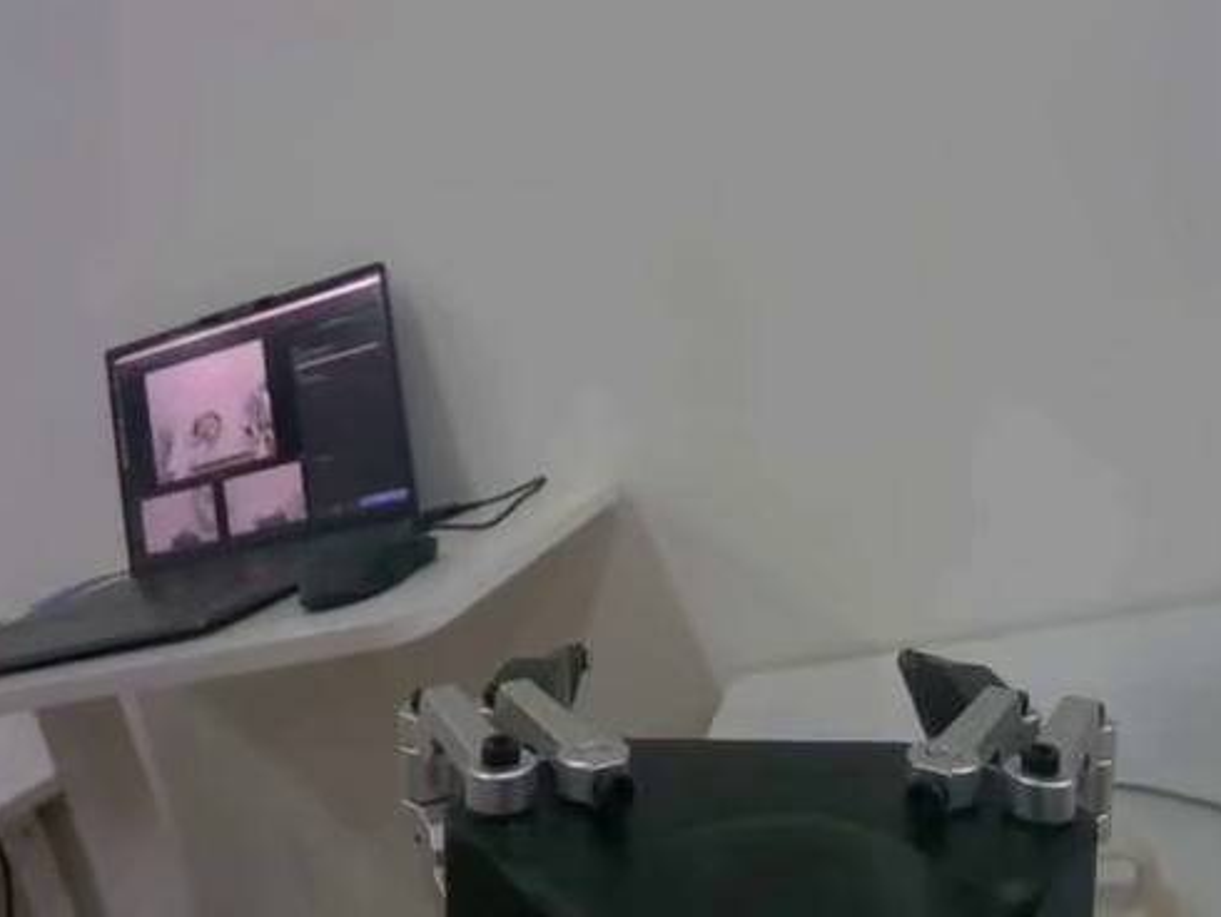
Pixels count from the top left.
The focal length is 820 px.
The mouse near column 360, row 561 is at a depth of 50.9 cm.
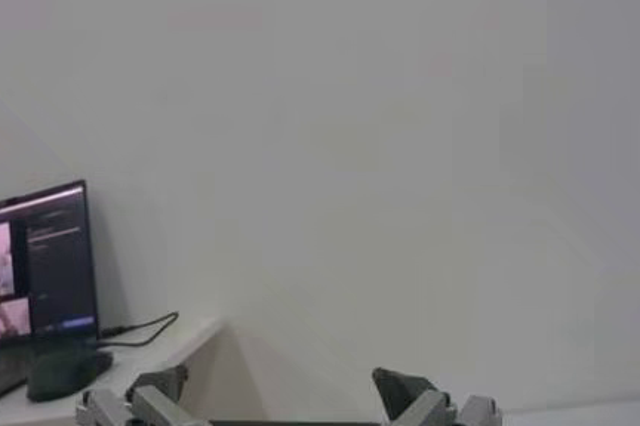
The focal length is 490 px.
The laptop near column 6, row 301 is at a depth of 76.9 cm.
